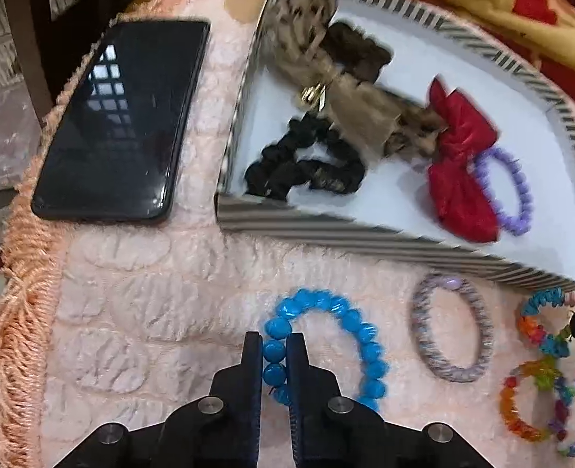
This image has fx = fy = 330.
What's the camera depth reading for the black scrunchie at (308, 164) (metres)? Return JSON.
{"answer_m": 0.141}
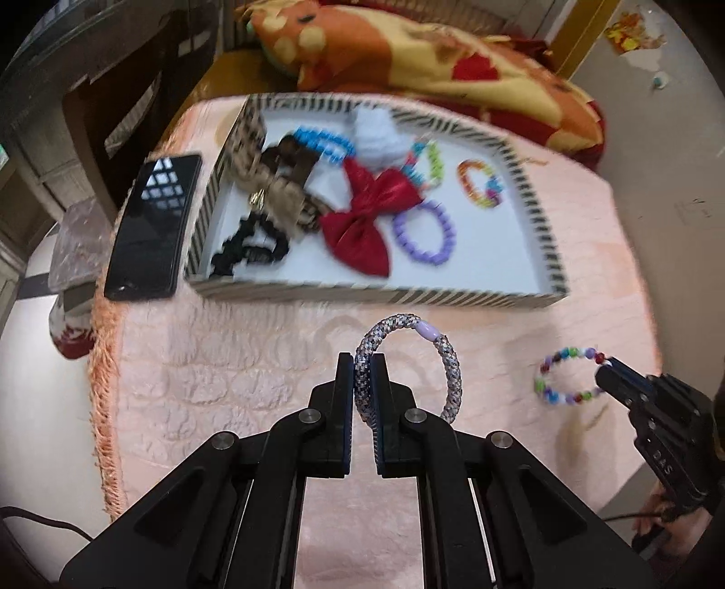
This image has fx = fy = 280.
What's the camera depth reading for the striped tray at (363, 295) (metres)? Return JSON.
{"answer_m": 0.187}
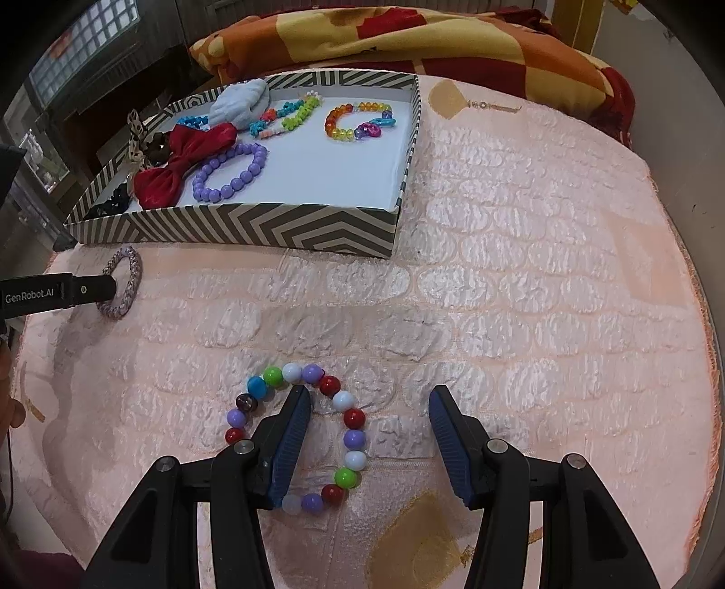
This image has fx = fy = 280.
What's the camera depth reading for the spot at pixel (199, 166) (metres)? Return JSON.
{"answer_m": 0.186}
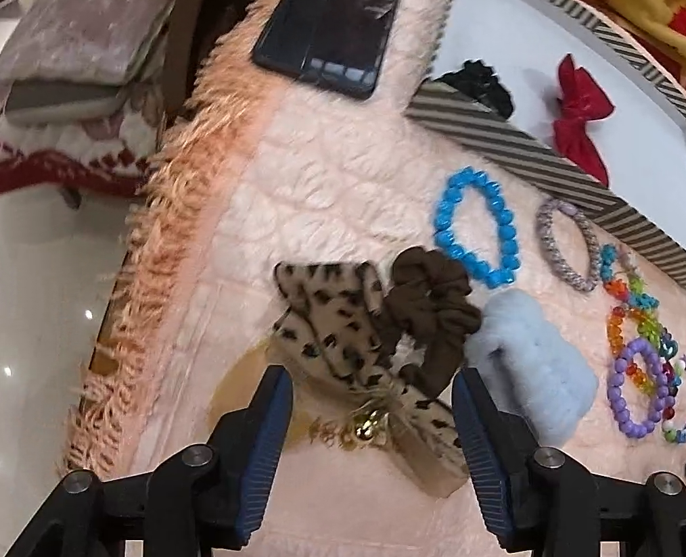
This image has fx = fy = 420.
What's the camera depth reading for the pink quilted desk at (362, 190) (metres)? Return JSON.
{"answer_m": 0.208}
